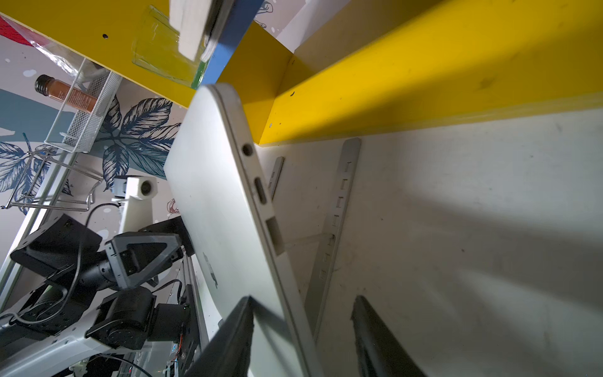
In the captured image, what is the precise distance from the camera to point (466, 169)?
0.13 meters

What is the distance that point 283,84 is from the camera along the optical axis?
432 millimetres

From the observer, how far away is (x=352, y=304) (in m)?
0.16

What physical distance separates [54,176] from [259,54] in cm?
61.2

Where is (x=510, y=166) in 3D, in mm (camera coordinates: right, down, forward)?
(111, -10, 112)

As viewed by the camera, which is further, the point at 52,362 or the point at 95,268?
the point at 52,362

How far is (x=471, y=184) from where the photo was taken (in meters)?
0.12

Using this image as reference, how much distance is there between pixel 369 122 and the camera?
0.20 meters

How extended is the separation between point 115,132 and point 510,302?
0.86 metres

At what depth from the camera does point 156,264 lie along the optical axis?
0.28m

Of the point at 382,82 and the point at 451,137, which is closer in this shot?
the point at 451,137

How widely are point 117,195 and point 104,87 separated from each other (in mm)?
375

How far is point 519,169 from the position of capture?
10.9 cm

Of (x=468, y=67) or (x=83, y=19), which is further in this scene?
(x=83, y=19)

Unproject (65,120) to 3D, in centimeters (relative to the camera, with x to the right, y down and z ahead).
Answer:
(-57.7, -14.9, 51.4)

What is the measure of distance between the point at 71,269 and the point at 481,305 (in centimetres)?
47.0

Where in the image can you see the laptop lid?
(212, 195)

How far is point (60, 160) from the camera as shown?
0.55 m
